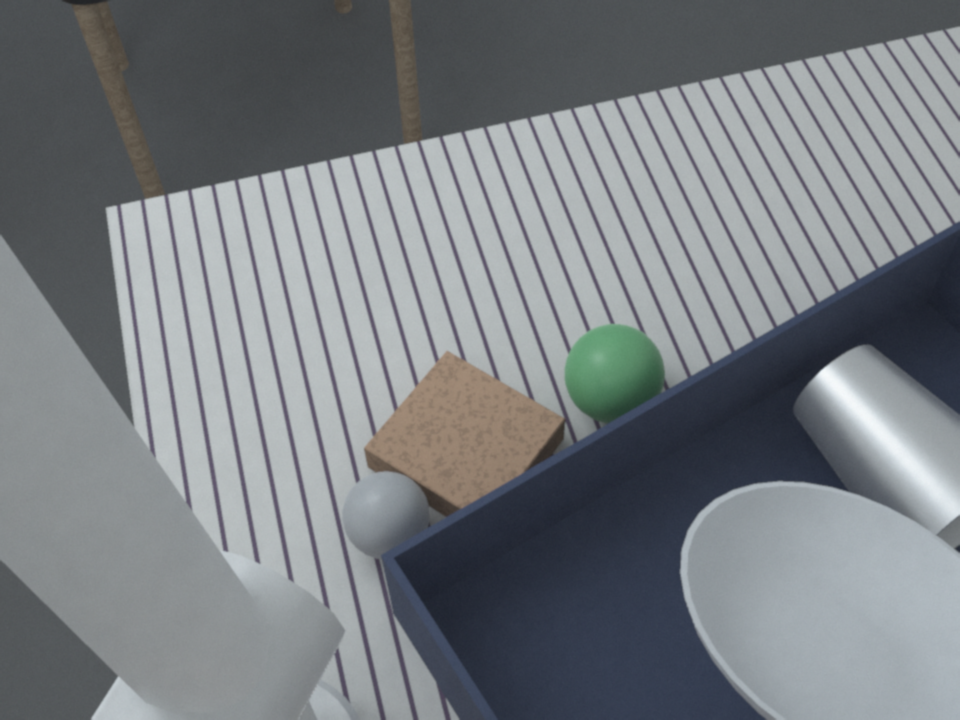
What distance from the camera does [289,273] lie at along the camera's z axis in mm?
761

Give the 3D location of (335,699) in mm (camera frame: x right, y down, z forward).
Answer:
(-69, 163, 575)

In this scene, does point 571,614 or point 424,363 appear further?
point 424,363

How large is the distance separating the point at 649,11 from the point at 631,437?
4.999 feet

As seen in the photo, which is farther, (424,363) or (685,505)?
(424,363)

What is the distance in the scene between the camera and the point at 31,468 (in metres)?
0.301

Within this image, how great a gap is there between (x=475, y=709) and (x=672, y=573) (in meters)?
0.152

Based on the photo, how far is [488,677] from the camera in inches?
24.10

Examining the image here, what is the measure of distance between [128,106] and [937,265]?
1.131m

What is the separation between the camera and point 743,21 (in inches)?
78.21

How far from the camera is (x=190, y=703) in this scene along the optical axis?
41.5 centimetres

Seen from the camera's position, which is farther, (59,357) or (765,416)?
(765,416)

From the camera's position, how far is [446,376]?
2.256 feet

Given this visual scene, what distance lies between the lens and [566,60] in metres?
1.944

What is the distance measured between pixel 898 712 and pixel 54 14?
1900mm

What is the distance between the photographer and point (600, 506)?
664 mm

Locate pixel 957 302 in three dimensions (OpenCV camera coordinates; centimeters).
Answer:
(28.3, -3.4, 71.1)

